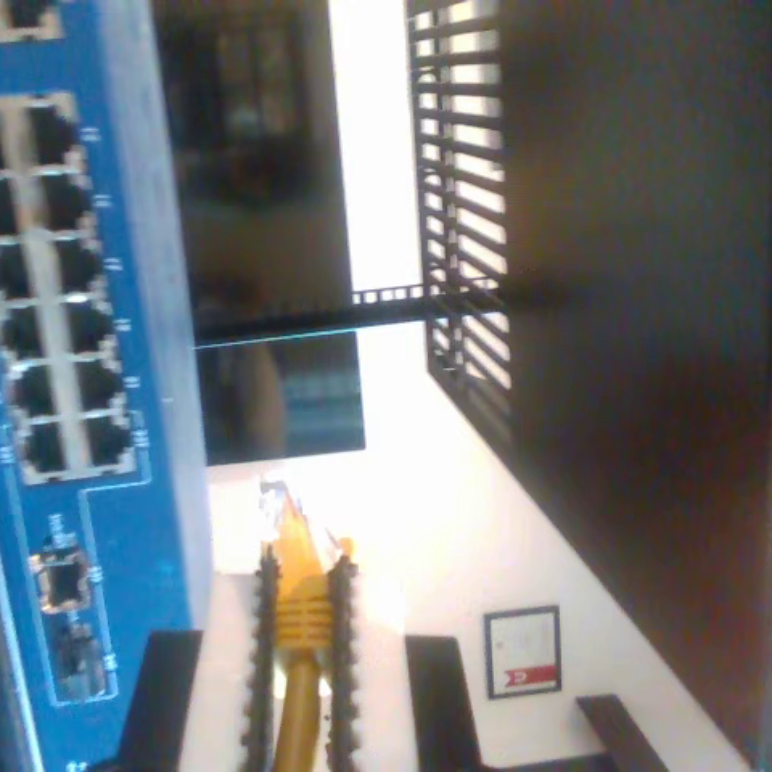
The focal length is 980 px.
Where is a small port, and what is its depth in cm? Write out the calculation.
Position in the image: (53, 132)
Edge pixels: (47, 104), (60, 164)
Apparent size = √((60 - 47)² + (164 - 104)²) = 61 px
True size ≈ 1.2 cm
Depth = focal length · true size / apparent size = 980 · 1.2 / 61 = 19.3 cm
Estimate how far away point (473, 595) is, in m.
3.624
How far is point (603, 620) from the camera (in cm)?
384.9
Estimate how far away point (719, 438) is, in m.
0.275
